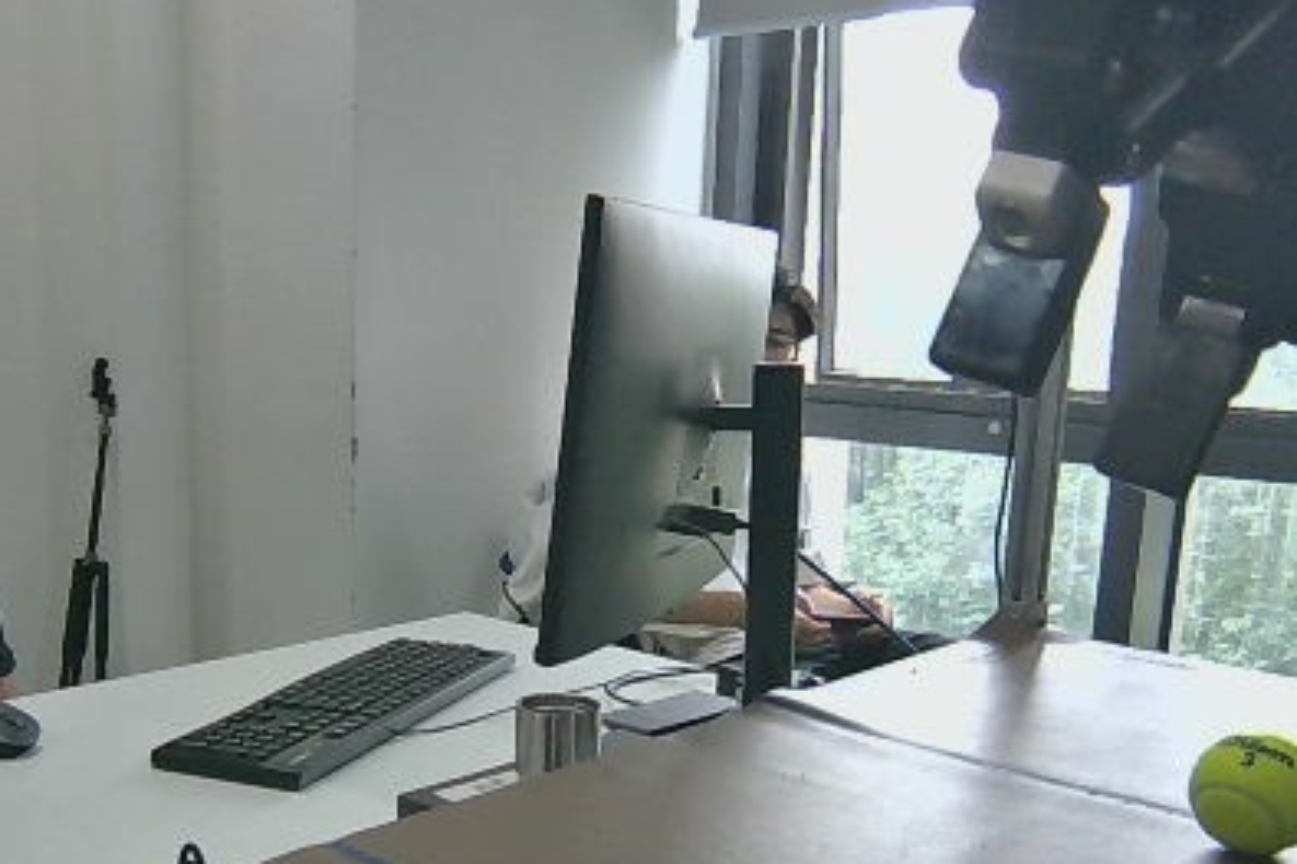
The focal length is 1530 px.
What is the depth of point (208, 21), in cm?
247.3
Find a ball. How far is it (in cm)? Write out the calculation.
Pixel: (1255, 790)
Endpoints: (1257, 734), (1257, 855)
Size in the image = 855 - 734 = 121 px
Actual size ≈ 6.4 cm
Distance from the camera = focal length · actual size / size in the image = 1530 · 6.4 / 121 = 80.9 cm
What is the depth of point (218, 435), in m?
2.647
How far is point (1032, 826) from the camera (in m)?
0.869
